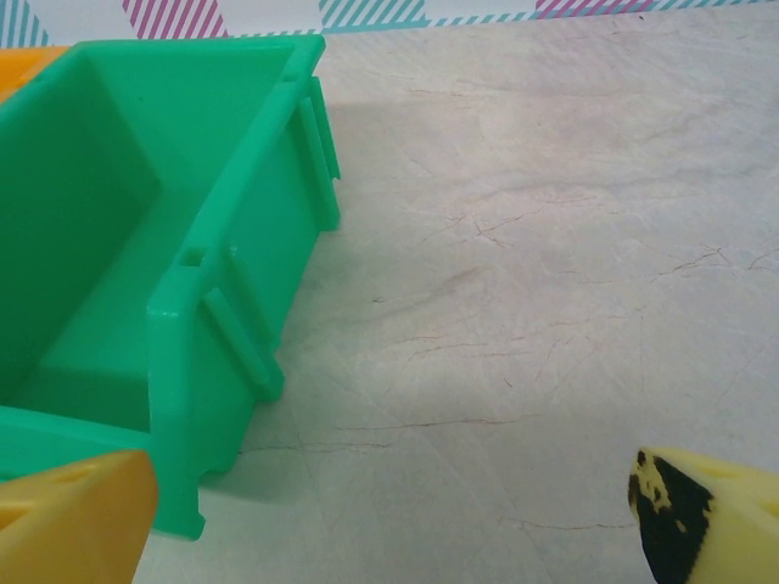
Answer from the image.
Prompt: To lose sight of the orange bin at 24,67 as quickly as possible by panning, which way should the camera go, left or right?
Response: right

Prompt: Once the photo is flipped left to right, which side of the frame holds the green bin at 245,280, left or right?
Response: right

